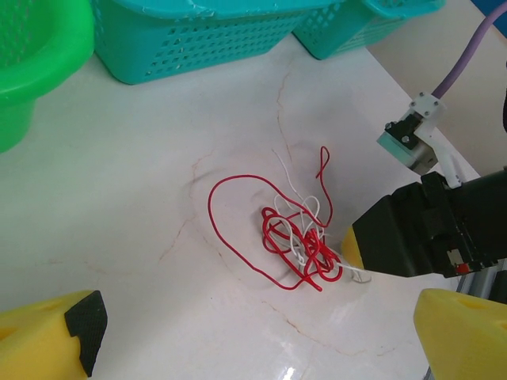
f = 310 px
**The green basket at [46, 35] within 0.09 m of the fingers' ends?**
no

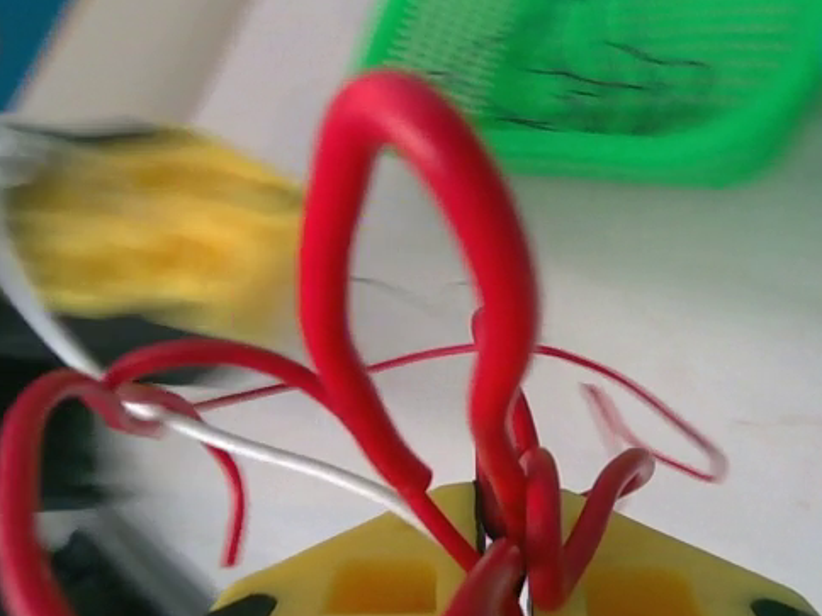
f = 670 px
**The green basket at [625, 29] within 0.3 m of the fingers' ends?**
no

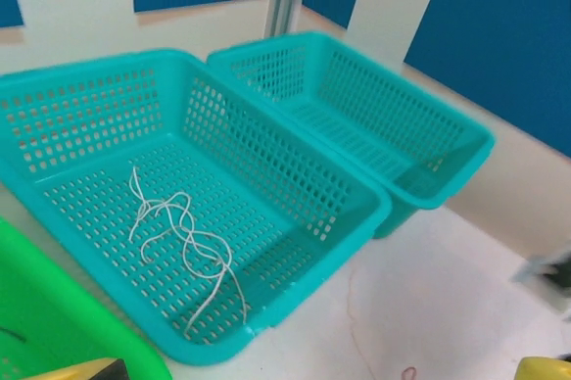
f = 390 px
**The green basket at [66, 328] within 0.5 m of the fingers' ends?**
yes

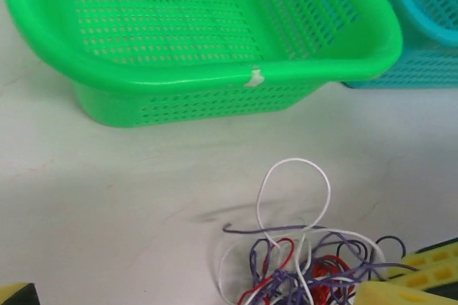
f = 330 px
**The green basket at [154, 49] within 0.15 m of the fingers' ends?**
no

